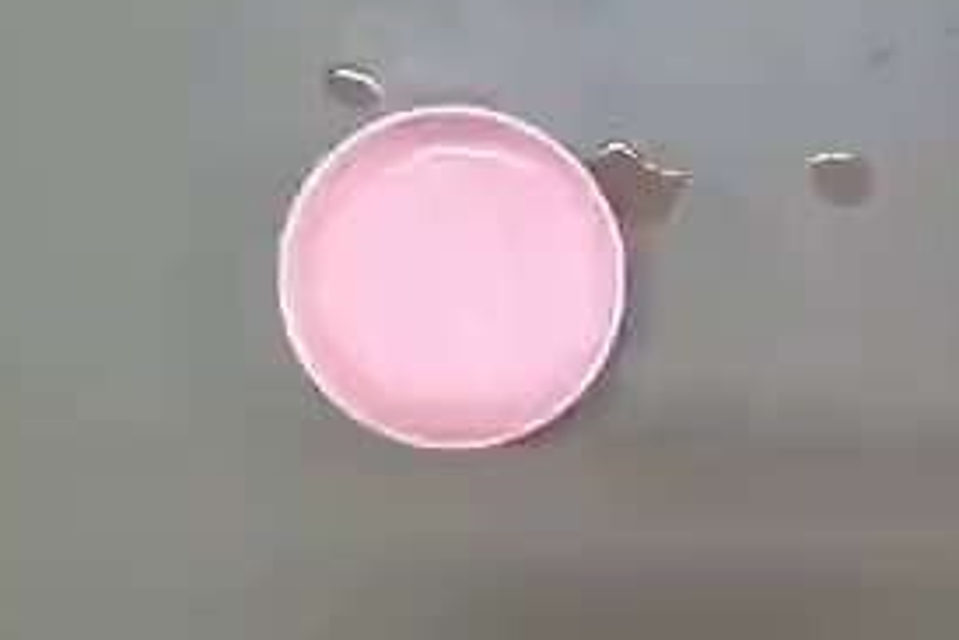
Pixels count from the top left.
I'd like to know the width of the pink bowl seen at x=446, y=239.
5.3 in

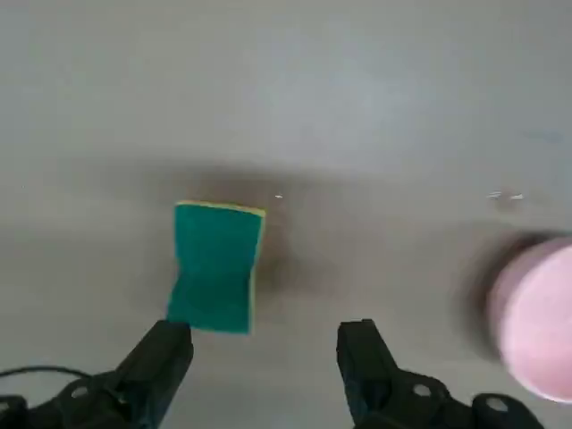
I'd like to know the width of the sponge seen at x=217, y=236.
2.3 in

